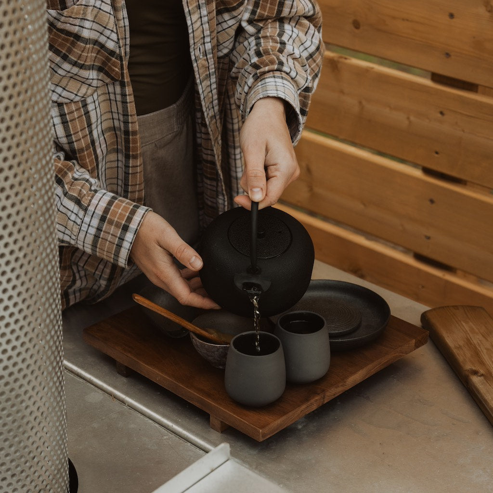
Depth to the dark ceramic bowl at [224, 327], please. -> About 150cm
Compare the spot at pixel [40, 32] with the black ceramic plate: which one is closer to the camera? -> The spot at pixel [40, 32]
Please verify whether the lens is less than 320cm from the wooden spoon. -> Yes
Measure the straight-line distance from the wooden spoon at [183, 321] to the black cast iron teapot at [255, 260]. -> About 14cm
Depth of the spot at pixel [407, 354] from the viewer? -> About 155cm
